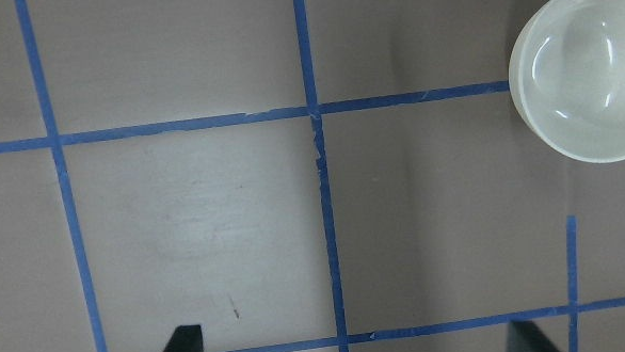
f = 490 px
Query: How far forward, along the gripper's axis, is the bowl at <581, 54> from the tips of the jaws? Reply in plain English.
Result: Counting only the direction the gripper points, the bowl at <581, 54> is ahead of the jaw tips by 0.318 m.
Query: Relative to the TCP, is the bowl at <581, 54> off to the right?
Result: Yes.
